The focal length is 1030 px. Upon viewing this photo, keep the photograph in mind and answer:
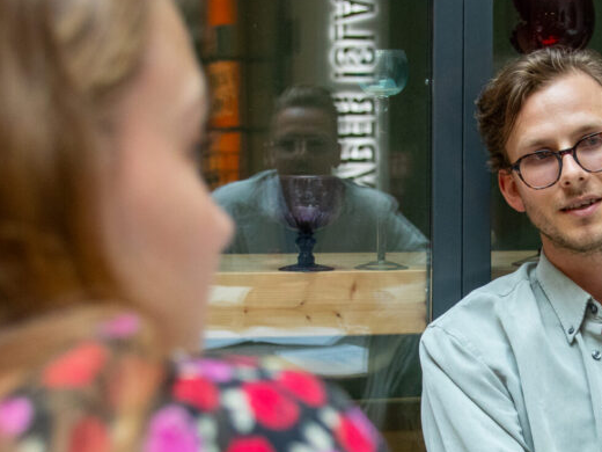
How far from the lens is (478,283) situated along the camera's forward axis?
203 cm

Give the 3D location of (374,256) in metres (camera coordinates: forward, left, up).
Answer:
(2.10, -0.15, -0.06)

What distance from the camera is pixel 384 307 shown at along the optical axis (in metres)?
2.09

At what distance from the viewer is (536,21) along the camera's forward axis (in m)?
2.01

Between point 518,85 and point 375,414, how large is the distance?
0.77m

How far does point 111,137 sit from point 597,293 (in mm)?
1378

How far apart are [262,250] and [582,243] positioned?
0.67 metres

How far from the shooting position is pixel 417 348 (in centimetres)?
212

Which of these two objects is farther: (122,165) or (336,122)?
(336,122)

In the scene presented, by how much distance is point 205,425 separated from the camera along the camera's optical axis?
1.66 ft

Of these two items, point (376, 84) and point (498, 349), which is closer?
point (498, 349)

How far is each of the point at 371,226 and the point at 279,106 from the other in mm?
309

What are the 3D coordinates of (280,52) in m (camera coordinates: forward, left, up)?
(2.04, 0.04, 0.34)

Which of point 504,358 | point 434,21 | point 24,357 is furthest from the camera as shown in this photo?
point 434,21

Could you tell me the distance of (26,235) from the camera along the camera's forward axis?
49cm

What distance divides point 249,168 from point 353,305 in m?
0.35

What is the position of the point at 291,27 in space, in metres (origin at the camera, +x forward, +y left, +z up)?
(2.04, 0.02, 0.40)

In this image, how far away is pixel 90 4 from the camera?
1.62 feet

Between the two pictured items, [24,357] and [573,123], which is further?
[573,123]

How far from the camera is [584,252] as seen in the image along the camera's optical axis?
5.57ft

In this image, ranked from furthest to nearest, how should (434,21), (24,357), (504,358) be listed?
(434,21)
(504,358)
(24,357)

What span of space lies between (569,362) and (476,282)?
0.39 meters

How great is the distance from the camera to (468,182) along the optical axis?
201 centimetres
